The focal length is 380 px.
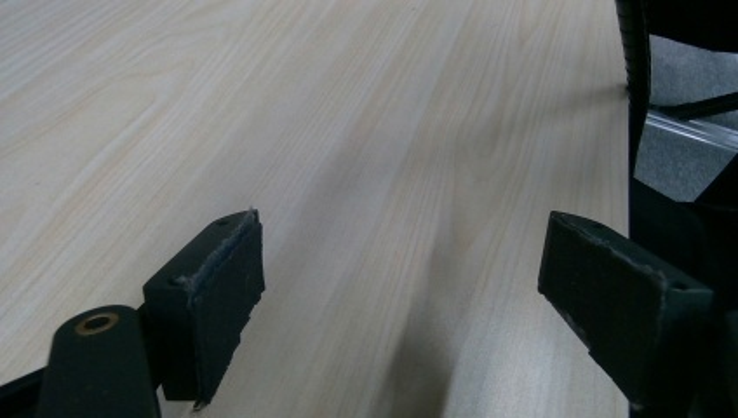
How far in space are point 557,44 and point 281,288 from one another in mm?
224

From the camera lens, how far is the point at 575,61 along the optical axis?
0.229m

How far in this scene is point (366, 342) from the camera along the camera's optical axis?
0.131m

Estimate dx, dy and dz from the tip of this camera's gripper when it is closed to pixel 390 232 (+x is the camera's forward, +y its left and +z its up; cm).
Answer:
(4.2, 0.1, -0.2)

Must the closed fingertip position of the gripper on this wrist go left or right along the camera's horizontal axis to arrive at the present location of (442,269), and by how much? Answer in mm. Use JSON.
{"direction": "right", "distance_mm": 19}

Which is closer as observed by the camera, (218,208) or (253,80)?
(218,208)

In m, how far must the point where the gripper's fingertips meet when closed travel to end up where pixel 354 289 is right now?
0.039

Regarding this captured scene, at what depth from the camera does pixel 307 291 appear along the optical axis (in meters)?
0.139

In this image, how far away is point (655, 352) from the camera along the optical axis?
6.5cm

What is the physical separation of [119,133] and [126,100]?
2.2cm

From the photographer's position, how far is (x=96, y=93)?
18.1 centimetres

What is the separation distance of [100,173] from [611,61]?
11.20 inches

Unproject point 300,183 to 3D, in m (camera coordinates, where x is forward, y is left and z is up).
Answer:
(0.164, 0.030, 0.011)

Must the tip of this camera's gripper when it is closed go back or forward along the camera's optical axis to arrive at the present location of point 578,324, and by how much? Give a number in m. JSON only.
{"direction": "back", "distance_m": 0.029}

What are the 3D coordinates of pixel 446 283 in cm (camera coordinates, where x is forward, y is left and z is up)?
(14.6, -3.0, -2.8)

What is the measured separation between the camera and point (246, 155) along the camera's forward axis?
6.66 inches

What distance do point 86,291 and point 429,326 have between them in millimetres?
122

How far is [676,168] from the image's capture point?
3.445ft

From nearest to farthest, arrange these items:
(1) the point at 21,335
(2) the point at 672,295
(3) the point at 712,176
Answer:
(2) the point at 672,295 → (1) the point at 21,335 → (3) the point at 712,176

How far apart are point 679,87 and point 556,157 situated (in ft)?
4.724

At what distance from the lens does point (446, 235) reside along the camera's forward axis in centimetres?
15.6

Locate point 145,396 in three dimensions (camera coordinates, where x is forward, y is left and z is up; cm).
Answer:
(4.8, 2.9, -2.4)

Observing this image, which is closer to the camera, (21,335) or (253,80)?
(21,335)

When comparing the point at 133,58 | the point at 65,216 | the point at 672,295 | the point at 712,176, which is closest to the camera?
the point at 672,295

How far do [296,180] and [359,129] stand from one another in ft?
0.137

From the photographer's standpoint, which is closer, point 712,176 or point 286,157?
point 286,157

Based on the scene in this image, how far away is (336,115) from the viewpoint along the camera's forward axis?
0.187m
